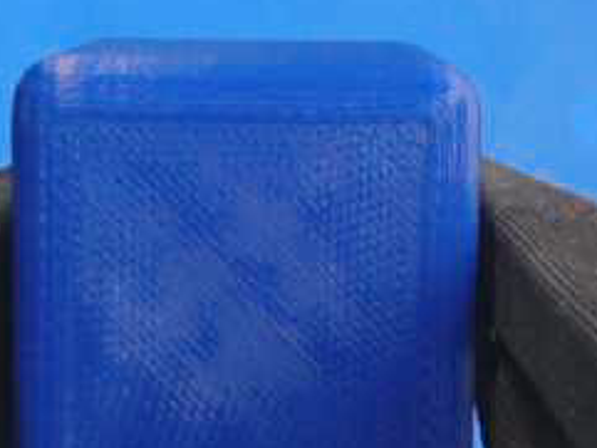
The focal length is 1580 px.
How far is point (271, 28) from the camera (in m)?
0.361
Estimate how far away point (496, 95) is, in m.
0.361
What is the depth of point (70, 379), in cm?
13.0
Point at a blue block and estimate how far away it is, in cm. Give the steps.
Pixel: (246, 285)
Opposite edges: (12, 284), (473, 292)
Size in pixels = √((473 − 12)² + (292 − 284)²) = 461 px
Actual size ≈ 3.8 cm
Depth = focal length × actual size ÷ size in pixels = 1580 × 3.8 ÷ 461 = 13.0 cm
